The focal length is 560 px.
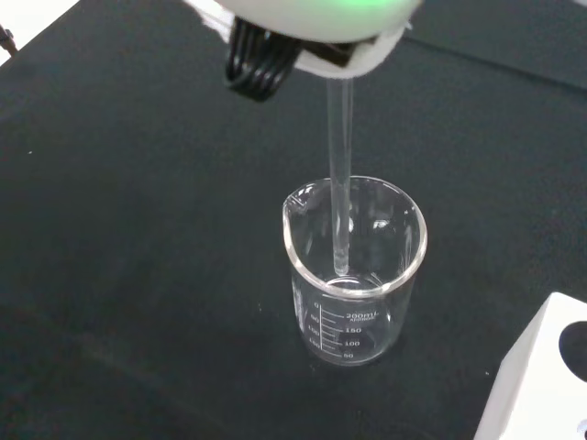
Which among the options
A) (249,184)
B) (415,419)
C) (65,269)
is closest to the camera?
(415,419)

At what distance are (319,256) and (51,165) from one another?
0.234 metres

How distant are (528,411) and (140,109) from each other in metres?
0.362

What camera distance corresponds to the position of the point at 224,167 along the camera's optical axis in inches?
16.58

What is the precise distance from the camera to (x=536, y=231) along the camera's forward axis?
377 millimetres

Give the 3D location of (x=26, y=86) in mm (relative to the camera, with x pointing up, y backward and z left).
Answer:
(114, -481, 229)

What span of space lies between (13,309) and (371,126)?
11.15 inches

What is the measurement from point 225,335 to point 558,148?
278mm

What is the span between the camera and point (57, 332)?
0.349m

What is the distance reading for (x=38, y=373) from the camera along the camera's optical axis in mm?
334

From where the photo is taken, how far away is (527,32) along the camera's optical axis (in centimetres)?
49.6

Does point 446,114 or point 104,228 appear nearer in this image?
point 104,228

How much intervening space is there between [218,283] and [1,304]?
0.455 ft

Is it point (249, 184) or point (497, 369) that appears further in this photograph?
point (249, 184)

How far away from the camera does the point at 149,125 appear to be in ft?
1.475

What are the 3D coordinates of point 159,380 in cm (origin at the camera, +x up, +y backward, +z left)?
(-9.4, -32.9, 8.0)

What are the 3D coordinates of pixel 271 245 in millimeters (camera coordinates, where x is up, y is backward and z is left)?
(-17, -380, 17)

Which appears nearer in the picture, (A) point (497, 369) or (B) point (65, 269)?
(A) point (497, 369)

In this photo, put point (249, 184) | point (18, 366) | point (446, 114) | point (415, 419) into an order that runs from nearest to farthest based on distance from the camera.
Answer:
point (415, 419)
point (18, 366)
point (249, 184)
point (446, 114)

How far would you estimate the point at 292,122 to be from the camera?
445 millimetres

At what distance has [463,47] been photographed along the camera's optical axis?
48.9 cm

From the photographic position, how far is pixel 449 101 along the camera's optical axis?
45.2 cm

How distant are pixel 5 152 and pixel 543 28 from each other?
0.462 metres
